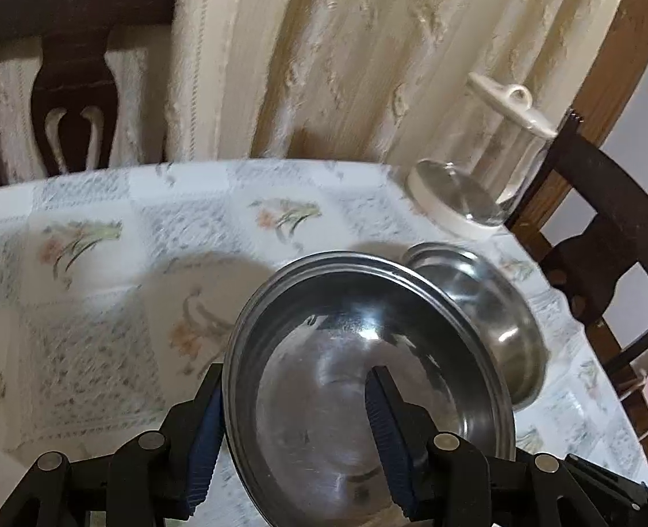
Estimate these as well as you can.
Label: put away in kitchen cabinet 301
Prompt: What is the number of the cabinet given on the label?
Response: 301

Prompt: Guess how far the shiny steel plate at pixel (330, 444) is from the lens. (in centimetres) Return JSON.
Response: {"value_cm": 14.8}

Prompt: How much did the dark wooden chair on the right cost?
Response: Can't tell from the photo

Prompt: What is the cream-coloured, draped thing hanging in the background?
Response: A curtain

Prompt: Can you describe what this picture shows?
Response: A black two-jaw gripper reaches toward shiny metal bowls on a table with a floral tablecloth, with dark wooden chairs and a cream curtain behind.

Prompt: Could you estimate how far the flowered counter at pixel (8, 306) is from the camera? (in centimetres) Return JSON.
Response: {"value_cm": 18.6}

